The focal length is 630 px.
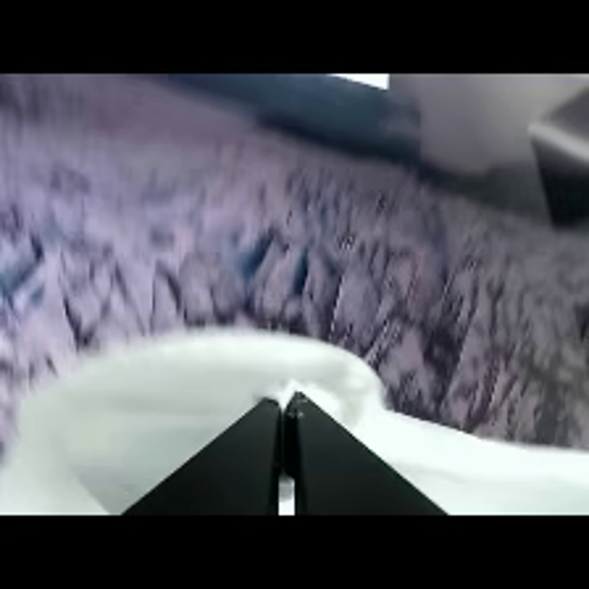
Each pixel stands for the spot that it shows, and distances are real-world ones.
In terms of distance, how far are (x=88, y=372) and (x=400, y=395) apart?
0.899ft

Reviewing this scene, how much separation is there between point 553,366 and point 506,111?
1.074 feet

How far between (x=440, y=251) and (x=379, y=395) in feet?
0.621

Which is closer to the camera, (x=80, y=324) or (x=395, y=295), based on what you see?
(x=80, y=324)

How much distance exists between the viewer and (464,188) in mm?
705

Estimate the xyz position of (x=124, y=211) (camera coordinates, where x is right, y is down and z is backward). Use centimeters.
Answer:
(-11.0, -6.9, -46.1)

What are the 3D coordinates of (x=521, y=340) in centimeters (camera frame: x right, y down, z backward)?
(26.2, 3.7, -67.3)

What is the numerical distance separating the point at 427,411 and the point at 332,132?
0.282 metres

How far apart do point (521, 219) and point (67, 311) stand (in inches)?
21.95

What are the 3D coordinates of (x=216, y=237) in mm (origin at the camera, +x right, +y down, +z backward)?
(-46, -53, -498)

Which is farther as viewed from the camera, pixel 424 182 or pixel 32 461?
pixel 424 182

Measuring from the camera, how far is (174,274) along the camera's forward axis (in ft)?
1.523

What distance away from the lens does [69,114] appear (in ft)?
1.510

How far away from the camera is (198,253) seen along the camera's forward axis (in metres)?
0.483

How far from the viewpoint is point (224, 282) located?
1.597 feet

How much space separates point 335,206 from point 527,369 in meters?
0.273

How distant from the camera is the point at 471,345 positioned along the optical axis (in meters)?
0.624

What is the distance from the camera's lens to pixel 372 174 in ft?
2.064

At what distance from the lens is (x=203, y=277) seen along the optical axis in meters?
0.478

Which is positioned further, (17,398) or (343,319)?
(343,319)

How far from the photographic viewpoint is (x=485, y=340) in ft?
2.094
